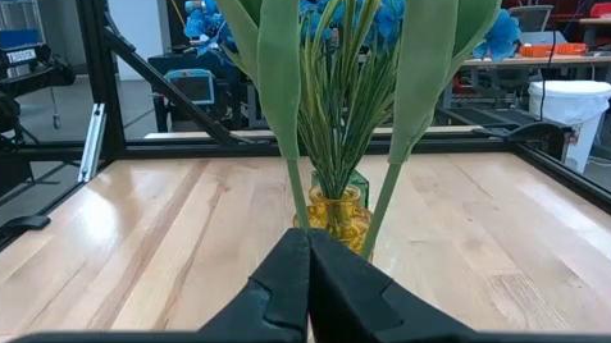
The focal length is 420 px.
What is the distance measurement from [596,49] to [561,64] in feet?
1.85

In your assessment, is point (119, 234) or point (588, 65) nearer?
point (119, 234)

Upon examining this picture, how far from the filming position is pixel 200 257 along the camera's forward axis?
436 millimetres

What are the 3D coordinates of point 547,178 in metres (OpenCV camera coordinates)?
(0.353, 0.010, 0.636)

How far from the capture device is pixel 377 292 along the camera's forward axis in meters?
0.07

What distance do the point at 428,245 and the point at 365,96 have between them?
0.23 m

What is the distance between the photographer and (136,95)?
5.11m

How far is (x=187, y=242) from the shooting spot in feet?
1.53

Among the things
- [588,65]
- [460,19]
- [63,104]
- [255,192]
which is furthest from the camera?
[63,104]

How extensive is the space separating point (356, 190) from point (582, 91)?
9.433 feet

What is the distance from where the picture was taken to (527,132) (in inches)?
29.61

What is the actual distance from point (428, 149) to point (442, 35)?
65.4 centimetres

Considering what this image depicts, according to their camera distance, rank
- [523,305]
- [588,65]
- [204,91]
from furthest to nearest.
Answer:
[588,65], [204,91], [523,305]

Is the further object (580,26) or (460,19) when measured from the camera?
(580,26)

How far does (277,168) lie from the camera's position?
692 millimetres

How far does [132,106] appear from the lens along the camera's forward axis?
15.783 feet

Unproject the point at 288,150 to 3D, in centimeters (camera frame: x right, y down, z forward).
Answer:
(-0.7, -0.9, 17.0)

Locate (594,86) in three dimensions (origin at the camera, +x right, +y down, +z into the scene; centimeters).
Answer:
(182.9, -54.1, 277.0)

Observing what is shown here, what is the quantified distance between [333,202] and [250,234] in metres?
0.17

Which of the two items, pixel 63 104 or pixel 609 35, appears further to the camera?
pixel 63 104

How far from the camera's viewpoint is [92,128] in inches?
26.98

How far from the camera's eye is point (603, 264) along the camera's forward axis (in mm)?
428
